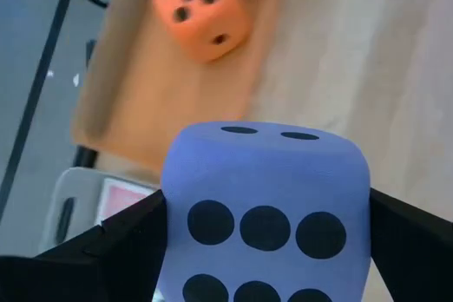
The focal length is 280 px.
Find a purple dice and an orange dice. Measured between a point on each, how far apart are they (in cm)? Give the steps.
Purple dice: pixel (262, 207), depth ≈ 8.9 cm
Orange dice: pixel (200, 20), depth ≈ 27.9 cm
Gap in the image plane ≈ 15.3 cm
Depth gap = 27.9 - 8.9 = 19.0 cm
Total distance = √(gap in the image plane² + depth gap²) = √(15.3² + 19.0²) = 24.4 cm
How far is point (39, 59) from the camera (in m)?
1.50
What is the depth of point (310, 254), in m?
0.09
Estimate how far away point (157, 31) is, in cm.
37.7
